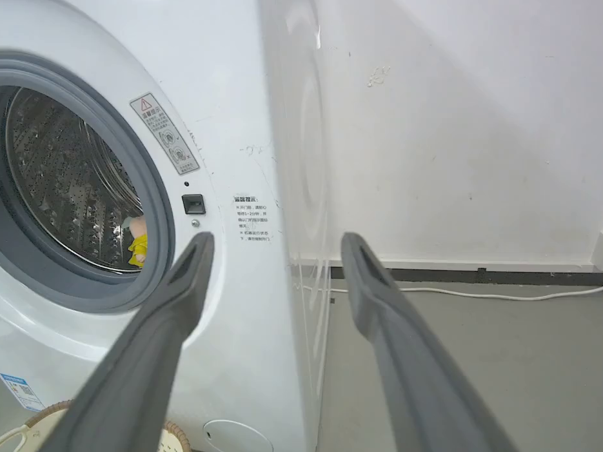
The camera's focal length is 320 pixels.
Point x=543, y=14 — depth? (Unit: centimetres) A rough figure will do. Just the number. 62
How far is point x=549, y=379 from me, looking through this camera? (Unit: centimetres) A rough figure will do. Just the number. 64
what's the gap in depth from point x=223, y=60 to point x=270, y=358
(Unit: centimetres) A rough figure will do. Just the number. 14
Tell me the distance from the camera to point x=31, y=253. (Unit: centimetres) A rough figure will do. Just the number. 44
